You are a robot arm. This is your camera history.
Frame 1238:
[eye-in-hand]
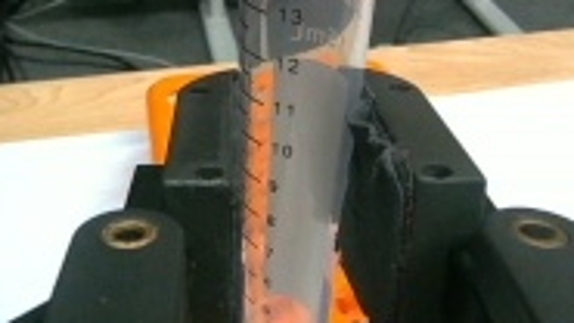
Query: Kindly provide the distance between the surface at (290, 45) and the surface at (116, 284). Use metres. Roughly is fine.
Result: 0.03
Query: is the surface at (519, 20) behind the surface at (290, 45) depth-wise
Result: Yes.
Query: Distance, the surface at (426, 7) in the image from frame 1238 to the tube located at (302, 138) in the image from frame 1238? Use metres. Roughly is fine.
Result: 1.92
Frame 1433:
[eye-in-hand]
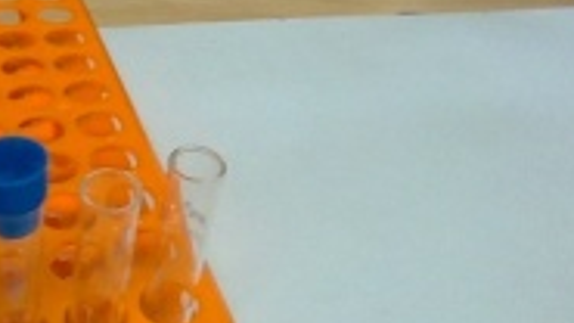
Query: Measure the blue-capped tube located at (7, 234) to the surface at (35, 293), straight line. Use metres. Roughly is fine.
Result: 0.03
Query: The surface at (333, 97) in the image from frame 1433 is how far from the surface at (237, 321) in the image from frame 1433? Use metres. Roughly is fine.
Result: 0.18
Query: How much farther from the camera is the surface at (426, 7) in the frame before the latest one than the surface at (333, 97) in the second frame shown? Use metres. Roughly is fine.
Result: 1.50
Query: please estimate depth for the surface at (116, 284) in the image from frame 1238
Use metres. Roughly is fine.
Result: 0.06
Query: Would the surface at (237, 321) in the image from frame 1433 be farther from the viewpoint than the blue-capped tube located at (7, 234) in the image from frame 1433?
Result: Yes.
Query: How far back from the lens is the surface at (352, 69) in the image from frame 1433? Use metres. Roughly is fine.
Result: 0.44
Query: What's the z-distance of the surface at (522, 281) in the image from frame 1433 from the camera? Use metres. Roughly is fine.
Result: 0.33
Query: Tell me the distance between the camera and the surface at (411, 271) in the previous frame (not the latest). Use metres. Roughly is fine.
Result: 0.08
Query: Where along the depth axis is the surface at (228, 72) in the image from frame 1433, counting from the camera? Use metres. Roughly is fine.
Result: 0.41
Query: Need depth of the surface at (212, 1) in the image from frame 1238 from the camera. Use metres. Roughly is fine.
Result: 1.72
